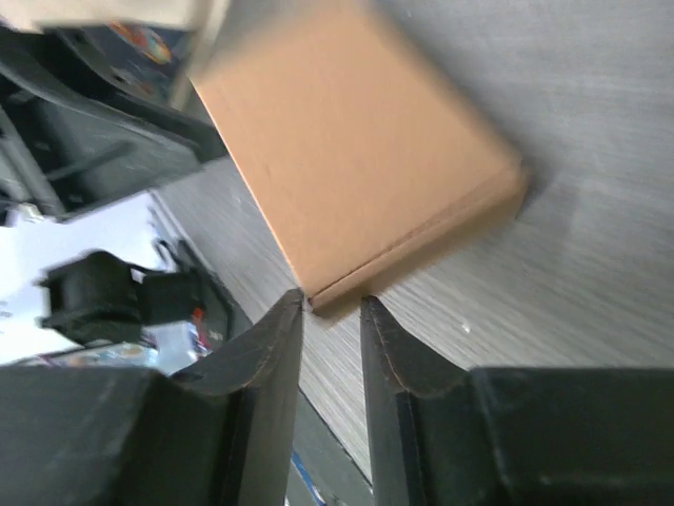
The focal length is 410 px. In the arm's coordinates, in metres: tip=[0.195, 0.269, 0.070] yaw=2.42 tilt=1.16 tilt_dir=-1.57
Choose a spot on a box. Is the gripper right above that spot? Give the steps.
Box: pixel (369, 163)
Spot straight below the gripper: (333, 302)
Offset right in the image ≈ 0.003 m
Offset up in the image ≈ 0.049 m
Image right, in the arm's axes = (cos(yaw), sin(yaw)) = (cos(2.42), sin(2.42)) = (-0.751, 0.661)
Image up, in the arm's axes = (-sin(yaw), cos(yaw)) = (-0.661, -0.751)
Move = offset right · image right + offset up · image up = 0.003 · (-0.751, 0.661) + 0.049 · (-0.661, -0.751) = (-0.035, -0.035) m
Target = tip + move = (0.195, 0.269) + (-0.035, -0.035) = (0.160, 0.234) m
Distance to move = √((-0.035)² + (-0.035)²) = 0.049 m
Lined up (within 0.02 m)? 0.049 ≥ 0.02, so no
